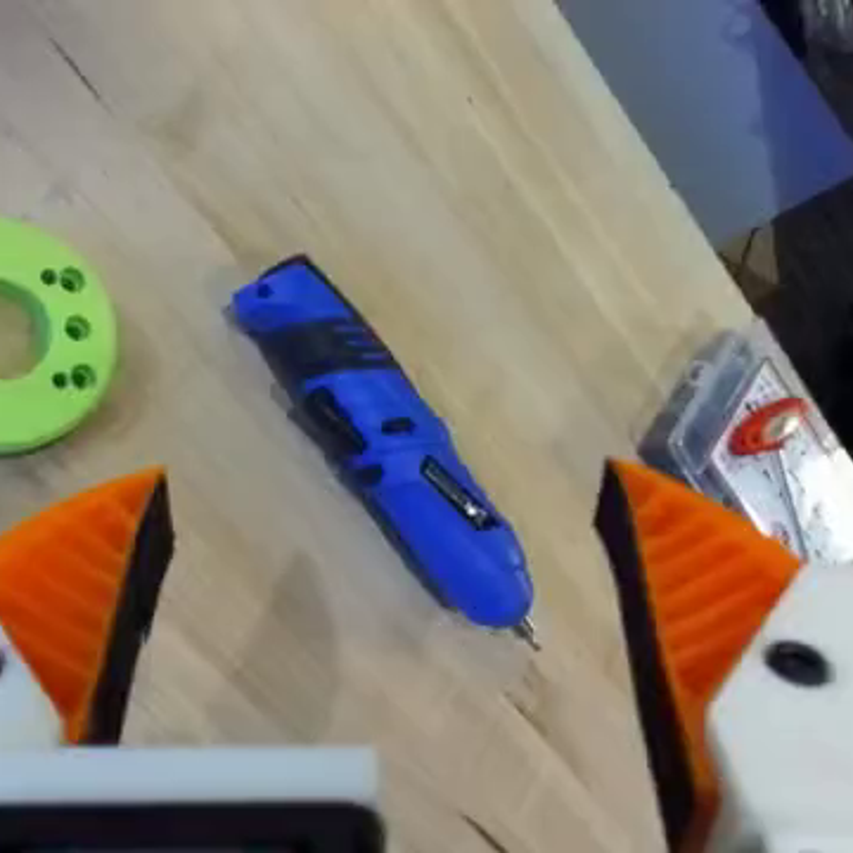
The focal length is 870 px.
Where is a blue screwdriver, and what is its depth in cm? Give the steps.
Location: (366, 415)
Edges: (355, 491), (445, 424)
Size in the image = √((445 - 355)² + (491 - 424)²) = 112 px
Actual size ≈ 5.1 cm
Distance from the camera = focal length · actual size / size in the image = 870 · 5.1 / 112 = 39.6 cm
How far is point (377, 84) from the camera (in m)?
0.465
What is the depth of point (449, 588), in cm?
40.7
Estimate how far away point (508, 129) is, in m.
0.518
